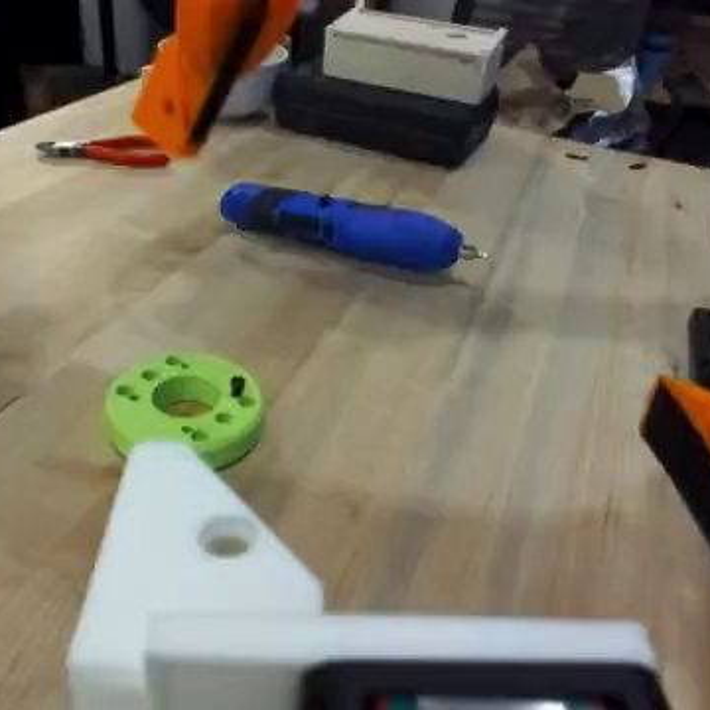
If you stretched a string from the screwdriver near (342, 221) straight to the holder near (139, 413), how long would it be? A rough figure will do. Spell it out. Answer: Two hundred sixty-three millimetres.
Teleop here, how wide is the screwdriver so I can set the jaws? A rough figure will do. Spell it out. Answer: Forty-four millimetres.
Tell me the actual length of the screwdriver. A rough figure will do. Spell it out. Answer: Two hundred nine millimetres.
Which is more close to camera, the screwdriver or the holder? Answer: The holder.
